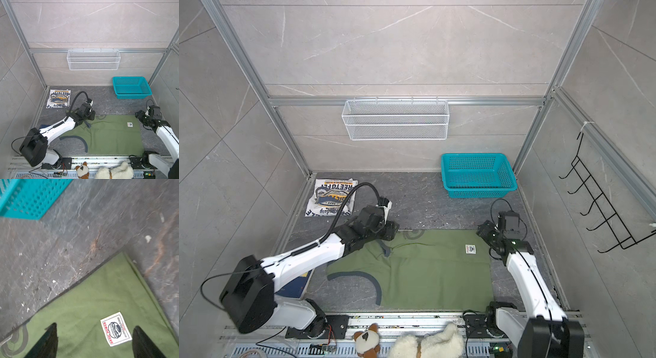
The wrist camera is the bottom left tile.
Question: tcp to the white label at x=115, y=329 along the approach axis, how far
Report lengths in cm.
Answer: 7.0 centimetres

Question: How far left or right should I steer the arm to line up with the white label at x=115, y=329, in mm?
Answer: right by 34 millimetres

